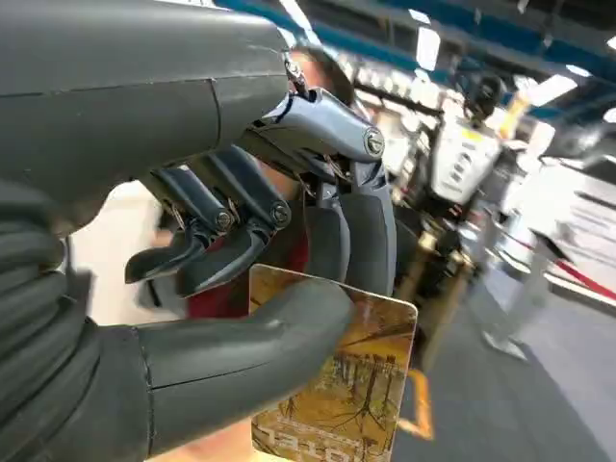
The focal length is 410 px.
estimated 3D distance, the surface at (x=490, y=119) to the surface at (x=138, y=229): 182.8 cm.
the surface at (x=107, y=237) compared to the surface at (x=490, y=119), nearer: The surface at (x=107, y=237).
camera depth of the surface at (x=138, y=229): 53.0 cm.
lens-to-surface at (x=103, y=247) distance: 48.5 cm.
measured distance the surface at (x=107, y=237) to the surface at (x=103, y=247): 1.3 cm.
